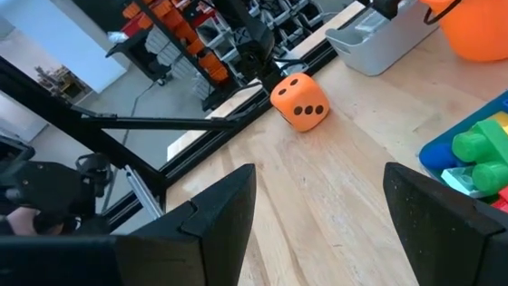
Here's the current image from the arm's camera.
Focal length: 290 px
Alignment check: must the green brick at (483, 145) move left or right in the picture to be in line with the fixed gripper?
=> Left
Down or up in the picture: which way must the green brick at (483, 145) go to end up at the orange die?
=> Up
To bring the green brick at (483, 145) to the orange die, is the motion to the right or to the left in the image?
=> Left
